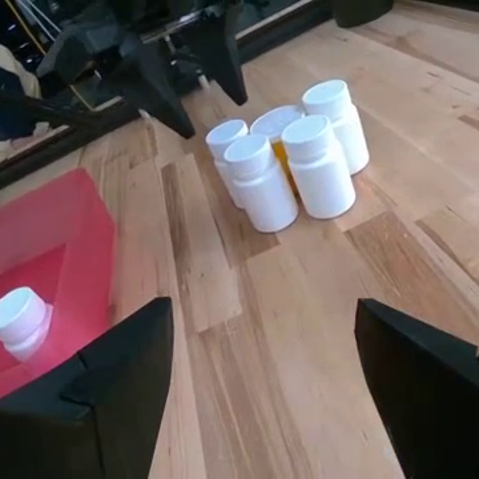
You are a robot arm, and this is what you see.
Operator: Along the approach vector, what's the offset from the TCP to the white-capped bottle seen at [316, 153]?
Robot: Moving straight along its axis, the tool tip reaches the level of the white-capped bottle seen at [316, 153] after 20.3 cm.
Operator: Is the gripper more to the left than the white-capped bottle seen at [316, 153] is?
Robot: Yes.
Operator: Are the gripper and the white cap seen at [326, 100] aligned to within 4 cm?
Robot: No.
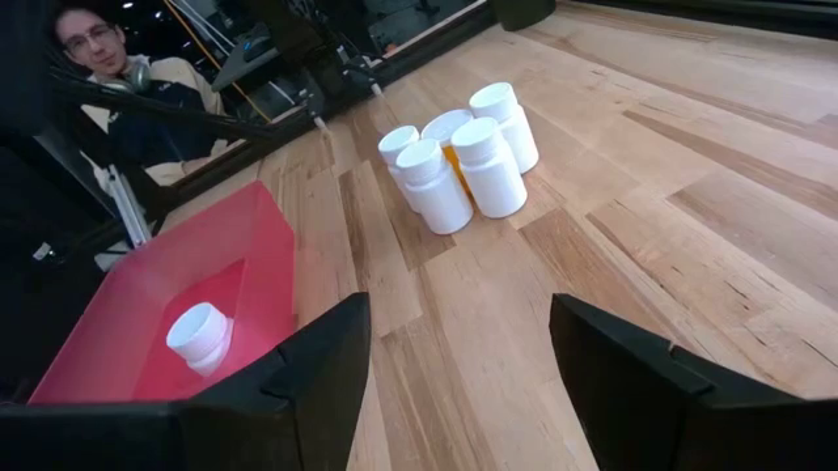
Operator: Along the approach vector, what's the offset from the TCP to the white-capped bottle seen at [492, 104]?
Robot: Moving straight along its axis, the tool tip reaches the level of the white-capped bottle seen at [492, 104] after 24.7 cm.
Operator: Is the gripper more to the left than the white-capped bottle seen at [492, 104] is?
Robot: Yes.
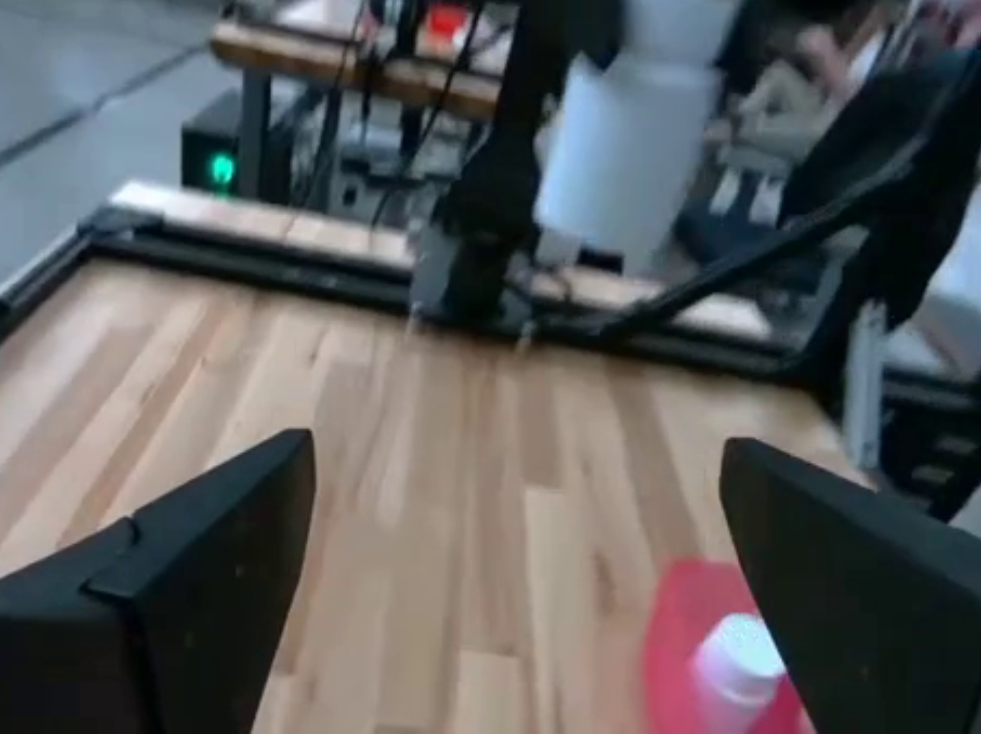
Operator: Along the approach vector, what's the offset from the TCP to the white bottle seen at [737, 665]?
Robot: Moving straight along its axis, the tool tip reaches the level of the white bottle seen at [737, 665] after 17.7 cm.
Operator: Is the gripper more to the left than the white bottle seen at [737, 665] is?
Robot: Yes.
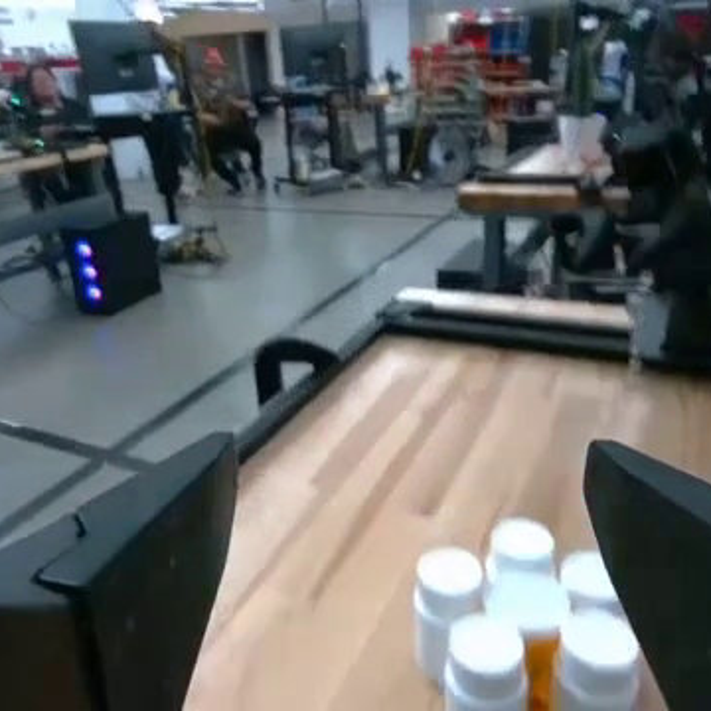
Operator: Along the approach vector, what's the offset from the TCP to the white bottle seen at [484, 674]?
Robot: Moving straight along its axis, the tool tip reaches the level of the white bottle seen at [484, 674] after 13.0 cm.
Operator: Is the gripper more to the left than the pill bottle seen at [449, 569] is?
Robot: Yes.
